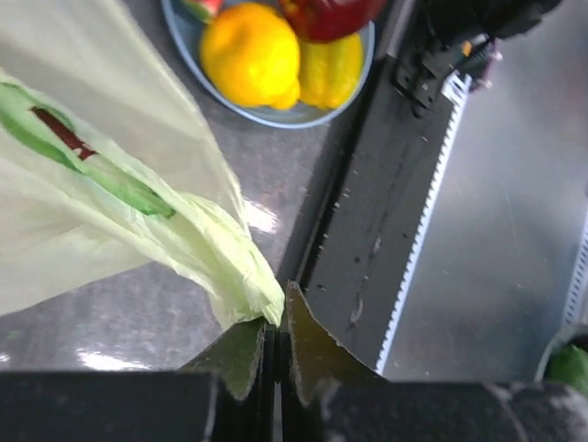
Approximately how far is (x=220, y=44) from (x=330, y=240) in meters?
0.204

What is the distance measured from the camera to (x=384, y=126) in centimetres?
47.2

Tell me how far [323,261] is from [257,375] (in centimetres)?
35.8

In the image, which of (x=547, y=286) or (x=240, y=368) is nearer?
(x=240, y=368)

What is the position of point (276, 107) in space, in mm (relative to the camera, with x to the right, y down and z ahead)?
(-15, -91, 370)

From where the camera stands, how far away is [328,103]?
38.2 centimetres

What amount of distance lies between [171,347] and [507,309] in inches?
17.88

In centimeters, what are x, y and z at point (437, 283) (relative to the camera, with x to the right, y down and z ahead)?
(16.4, 7.2, 51.9)

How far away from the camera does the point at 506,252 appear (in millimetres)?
595

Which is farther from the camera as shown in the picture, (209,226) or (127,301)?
(127,301)

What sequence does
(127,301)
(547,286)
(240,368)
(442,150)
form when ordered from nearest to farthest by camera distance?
(240,368) < (127,301) < (442,150) < (547,286)

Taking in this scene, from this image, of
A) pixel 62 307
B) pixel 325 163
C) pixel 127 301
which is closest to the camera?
pixel 62 307

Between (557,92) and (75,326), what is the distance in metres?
0.692

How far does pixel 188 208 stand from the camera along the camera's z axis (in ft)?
0.319

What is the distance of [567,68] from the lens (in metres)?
0.680

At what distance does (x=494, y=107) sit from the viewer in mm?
579

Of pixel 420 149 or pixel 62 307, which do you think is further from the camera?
pixel 420 149

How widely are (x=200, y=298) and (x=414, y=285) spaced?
0.816 ft

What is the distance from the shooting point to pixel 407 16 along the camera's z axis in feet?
1.611

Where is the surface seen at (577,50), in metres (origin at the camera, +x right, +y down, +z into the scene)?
(0.427, -0.257, 0.694)

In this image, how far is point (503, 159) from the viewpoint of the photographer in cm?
59.1

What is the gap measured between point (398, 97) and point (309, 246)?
0.617ft

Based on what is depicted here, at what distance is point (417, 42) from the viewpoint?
488 millimetres
